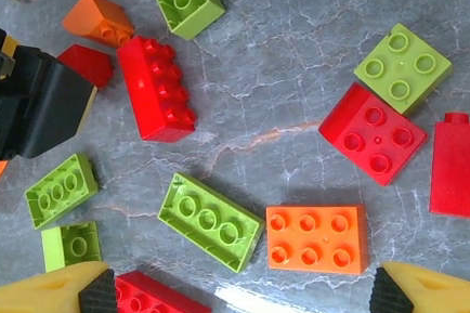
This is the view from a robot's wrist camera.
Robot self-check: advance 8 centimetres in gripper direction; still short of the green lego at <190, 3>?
yes
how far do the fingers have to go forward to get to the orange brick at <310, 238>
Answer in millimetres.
approx. 95 millimetres
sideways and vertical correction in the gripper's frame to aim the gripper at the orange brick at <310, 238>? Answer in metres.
0.034 metres to the right; 0.072 metres down
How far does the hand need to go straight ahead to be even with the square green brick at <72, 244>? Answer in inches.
approx. 6.0 inches
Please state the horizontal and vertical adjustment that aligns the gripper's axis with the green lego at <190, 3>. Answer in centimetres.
3.2 centimetres to the left; 2.5 centimetres up
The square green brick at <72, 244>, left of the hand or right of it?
left
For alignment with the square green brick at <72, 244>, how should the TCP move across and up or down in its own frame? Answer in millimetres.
116 millimetres to the left; 128 millimetres down
